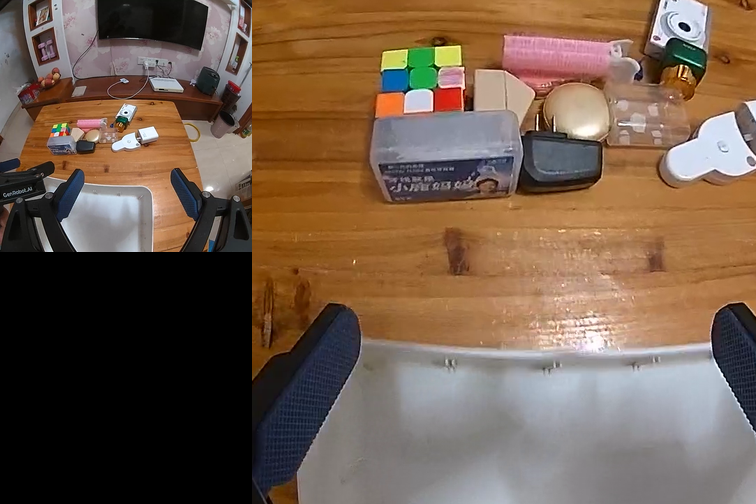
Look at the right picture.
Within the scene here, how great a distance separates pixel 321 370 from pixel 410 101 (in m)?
0.19

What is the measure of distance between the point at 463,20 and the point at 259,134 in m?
0.20

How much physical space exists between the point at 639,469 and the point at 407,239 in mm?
216

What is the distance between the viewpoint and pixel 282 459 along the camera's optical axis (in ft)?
0.24

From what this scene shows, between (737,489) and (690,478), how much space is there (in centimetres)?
4.5

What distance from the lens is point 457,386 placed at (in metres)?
0.26

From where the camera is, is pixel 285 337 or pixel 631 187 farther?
pixel 631 187

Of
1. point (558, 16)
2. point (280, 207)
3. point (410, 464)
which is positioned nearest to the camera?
point (410, 464)

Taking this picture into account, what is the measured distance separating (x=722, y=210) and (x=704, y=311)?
0.08 metres

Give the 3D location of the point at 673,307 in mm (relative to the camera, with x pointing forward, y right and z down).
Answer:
(279, 116, 40)

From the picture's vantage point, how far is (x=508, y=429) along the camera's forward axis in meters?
0.25

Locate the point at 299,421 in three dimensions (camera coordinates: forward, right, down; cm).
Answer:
(8.1, -4.4, 3.8)

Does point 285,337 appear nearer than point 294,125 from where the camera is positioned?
Yes

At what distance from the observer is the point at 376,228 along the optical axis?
0.914 ft

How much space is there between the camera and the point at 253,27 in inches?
12.34

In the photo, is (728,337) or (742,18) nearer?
(728,337)

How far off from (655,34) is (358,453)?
15.35 inches

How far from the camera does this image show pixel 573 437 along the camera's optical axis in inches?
9.94

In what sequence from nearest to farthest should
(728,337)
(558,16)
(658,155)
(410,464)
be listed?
(728,337)
(410,464)
(658,155)
(558,16)

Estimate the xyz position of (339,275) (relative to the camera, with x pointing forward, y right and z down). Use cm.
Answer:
(26.9, -10.8, 1.8)

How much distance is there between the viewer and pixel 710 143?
11.53 inches

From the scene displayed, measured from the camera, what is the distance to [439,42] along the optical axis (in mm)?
320

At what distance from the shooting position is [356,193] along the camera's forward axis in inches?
11.16
